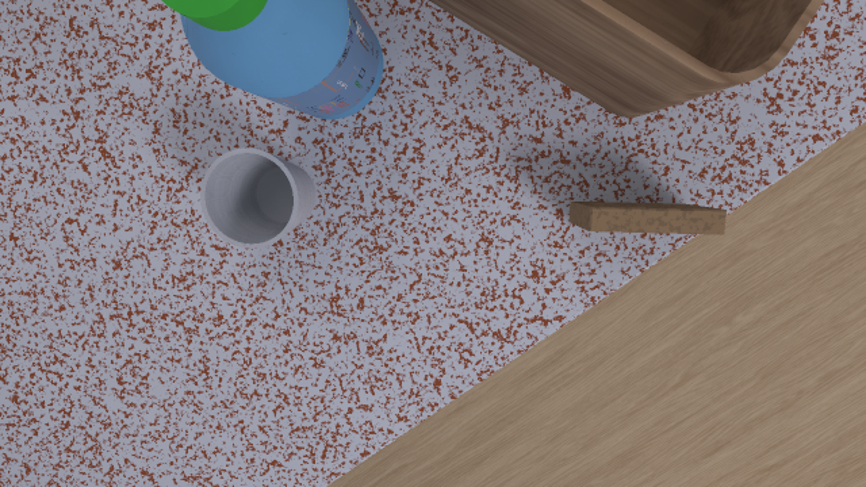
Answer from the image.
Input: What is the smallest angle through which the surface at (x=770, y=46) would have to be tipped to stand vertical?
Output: 1°
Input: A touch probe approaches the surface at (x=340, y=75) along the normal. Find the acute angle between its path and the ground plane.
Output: 0°
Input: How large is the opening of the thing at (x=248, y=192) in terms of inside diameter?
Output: 4 cm
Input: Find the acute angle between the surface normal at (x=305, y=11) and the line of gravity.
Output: 60°
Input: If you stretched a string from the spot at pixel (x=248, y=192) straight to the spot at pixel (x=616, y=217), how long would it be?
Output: 18 cm
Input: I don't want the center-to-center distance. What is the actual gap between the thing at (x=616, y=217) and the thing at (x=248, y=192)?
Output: 13 cm
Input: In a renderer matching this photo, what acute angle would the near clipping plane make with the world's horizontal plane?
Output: 9°
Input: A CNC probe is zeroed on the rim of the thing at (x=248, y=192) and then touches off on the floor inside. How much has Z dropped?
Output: 4 cm
